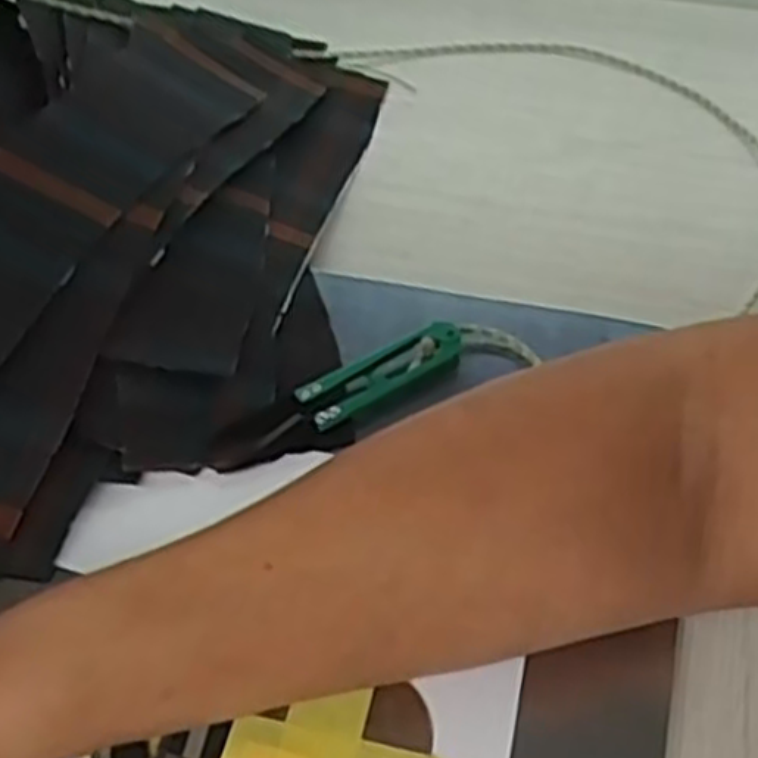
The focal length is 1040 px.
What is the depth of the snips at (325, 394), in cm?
40.5
